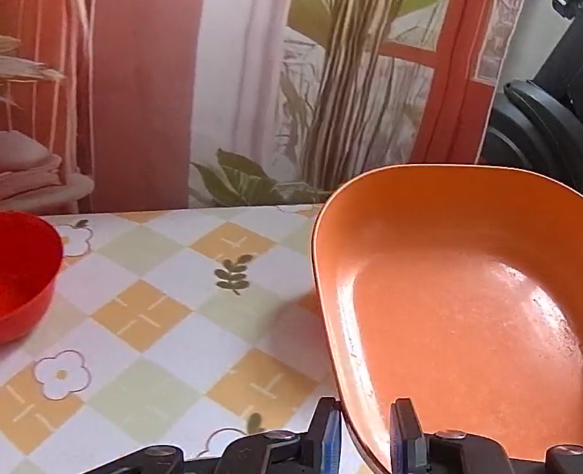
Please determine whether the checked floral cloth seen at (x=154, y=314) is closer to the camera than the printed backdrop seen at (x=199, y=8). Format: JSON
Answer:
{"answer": true}
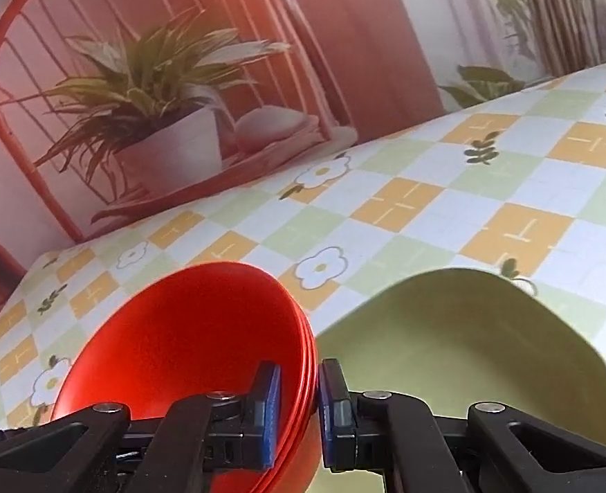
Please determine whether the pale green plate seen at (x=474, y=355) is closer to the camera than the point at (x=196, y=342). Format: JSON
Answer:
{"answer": false}
